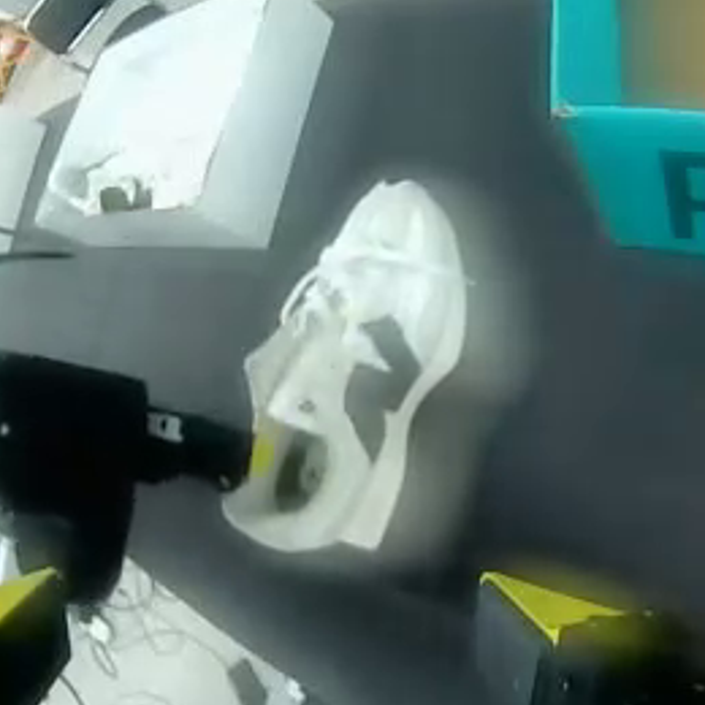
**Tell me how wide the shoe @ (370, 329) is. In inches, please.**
4.6 in

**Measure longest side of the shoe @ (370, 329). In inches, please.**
10.9 in

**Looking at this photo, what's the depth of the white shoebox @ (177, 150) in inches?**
25.8 in

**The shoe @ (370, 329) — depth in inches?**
15.2 in

